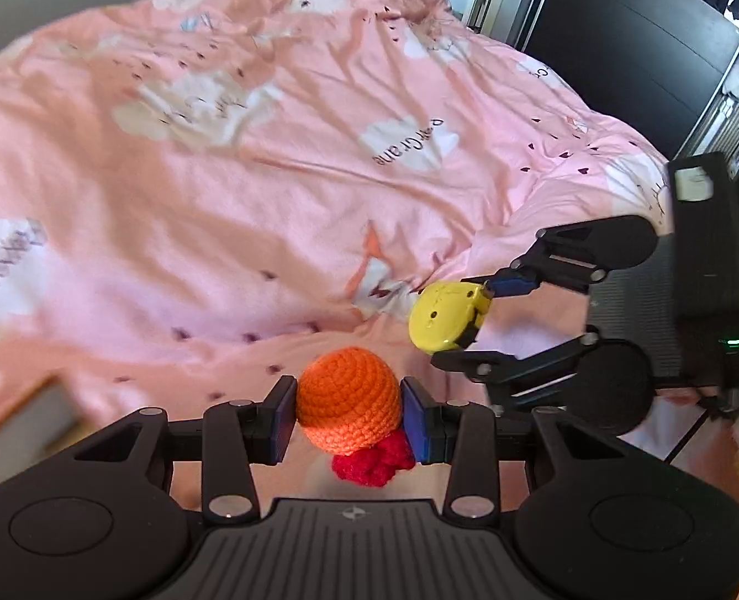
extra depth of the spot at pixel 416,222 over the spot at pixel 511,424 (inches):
12.9
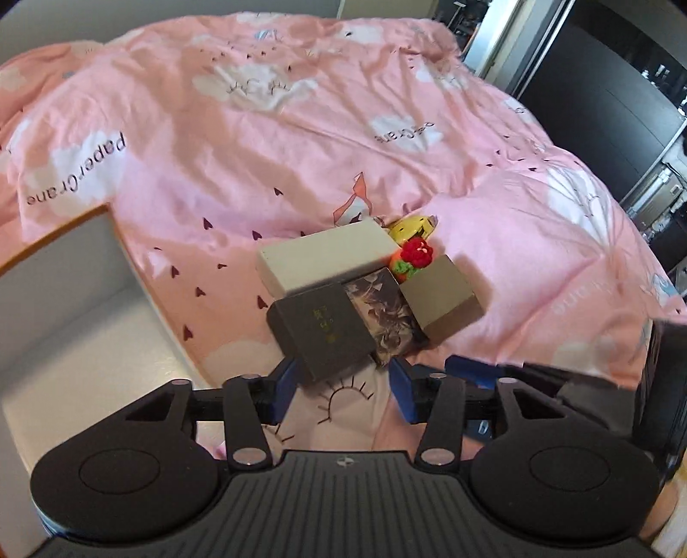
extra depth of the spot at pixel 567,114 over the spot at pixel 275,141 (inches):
34.6
